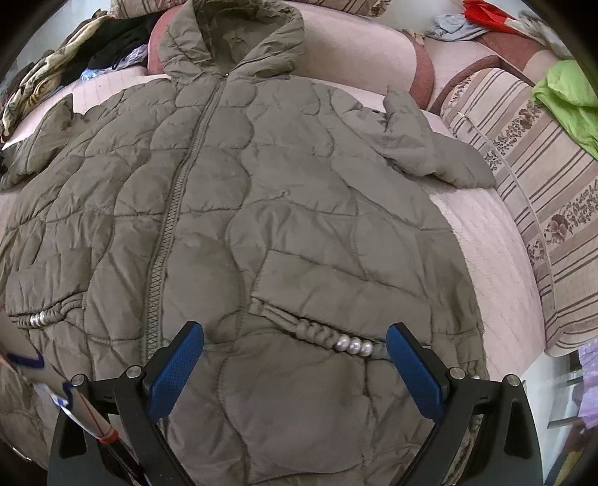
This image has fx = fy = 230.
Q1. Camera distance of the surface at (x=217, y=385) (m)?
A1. 0.109 m

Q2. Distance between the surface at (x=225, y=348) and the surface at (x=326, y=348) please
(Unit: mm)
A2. 62 mm

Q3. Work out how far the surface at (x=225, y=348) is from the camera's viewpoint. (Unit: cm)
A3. 12.0 cm

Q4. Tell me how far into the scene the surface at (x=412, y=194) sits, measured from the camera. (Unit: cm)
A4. 21.6 cm

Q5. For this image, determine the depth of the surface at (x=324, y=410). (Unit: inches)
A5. 4.5 in

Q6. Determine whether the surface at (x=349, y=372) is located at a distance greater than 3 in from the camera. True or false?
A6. True

